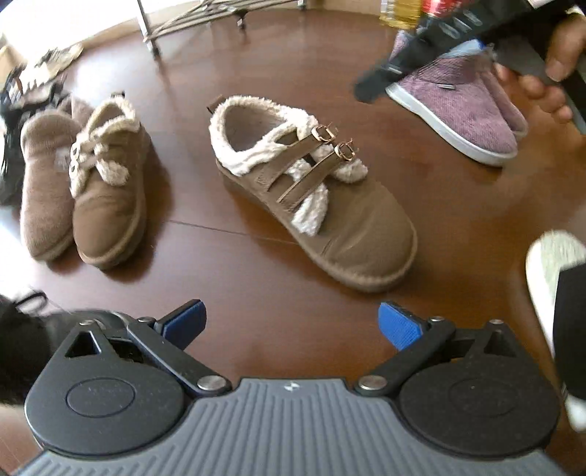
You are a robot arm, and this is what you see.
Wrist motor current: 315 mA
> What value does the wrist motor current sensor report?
315 mA
> I'd like the distance from the camera to the surface at (404, 106). Give it in cm.
36.0
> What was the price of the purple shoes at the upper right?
The price of the purple shoes cannot be determined from the photo.
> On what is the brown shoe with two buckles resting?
On a shiny brown surface
> Looking at this photo, what's the depth of the wooden floor at (256, 73) in cm?
44.5
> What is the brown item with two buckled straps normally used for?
Being worn on a foot
